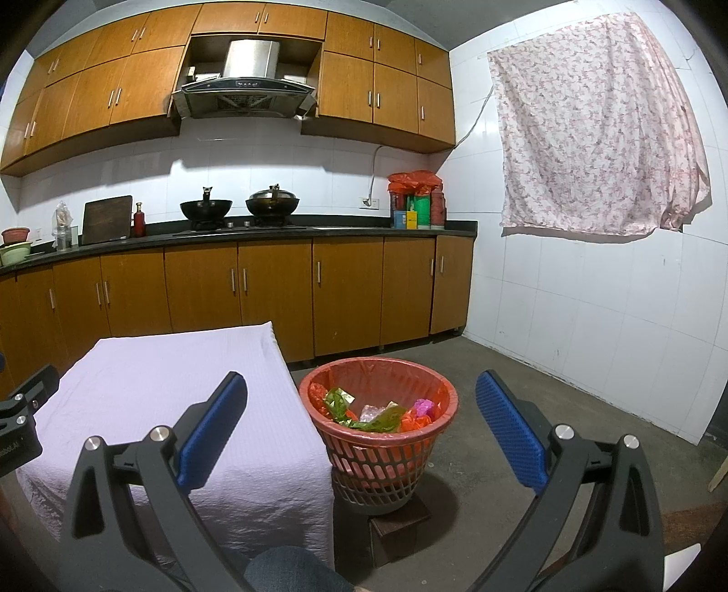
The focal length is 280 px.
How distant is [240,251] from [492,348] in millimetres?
1695

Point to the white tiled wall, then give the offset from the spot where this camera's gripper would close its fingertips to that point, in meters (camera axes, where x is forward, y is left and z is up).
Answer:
(584,277), offset (1.009, -1.180, 0.140)

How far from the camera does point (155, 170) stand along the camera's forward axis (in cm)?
134.1

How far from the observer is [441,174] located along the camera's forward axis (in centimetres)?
208.8

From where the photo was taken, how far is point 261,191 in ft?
4.706

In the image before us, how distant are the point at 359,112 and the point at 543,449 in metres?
1.907

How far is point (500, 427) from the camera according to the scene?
0.092m

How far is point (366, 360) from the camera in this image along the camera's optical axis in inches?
23.69

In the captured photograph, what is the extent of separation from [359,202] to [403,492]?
1.942 meters

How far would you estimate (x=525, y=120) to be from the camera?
1.265 meters

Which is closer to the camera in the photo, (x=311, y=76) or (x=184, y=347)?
(x=184, y=347)

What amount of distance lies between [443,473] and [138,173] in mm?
2341

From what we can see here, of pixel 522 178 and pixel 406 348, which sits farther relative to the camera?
pixel 406 348

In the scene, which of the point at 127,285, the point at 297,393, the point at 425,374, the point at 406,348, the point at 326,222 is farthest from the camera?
the point at 326,222

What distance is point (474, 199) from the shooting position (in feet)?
5.959

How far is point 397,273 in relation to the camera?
1.645m

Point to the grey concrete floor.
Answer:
(524, 392)

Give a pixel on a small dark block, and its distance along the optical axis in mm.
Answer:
[396,524], 429 mm

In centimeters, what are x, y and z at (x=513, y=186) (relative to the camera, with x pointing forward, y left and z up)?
(145.5, -93.7, 68.6)

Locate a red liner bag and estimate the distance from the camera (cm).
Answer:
(381, 460), 37.6 cm

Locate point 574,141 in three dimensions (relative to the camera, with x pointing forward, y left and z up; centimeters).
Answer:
(100.4, -114.7, 84.0)
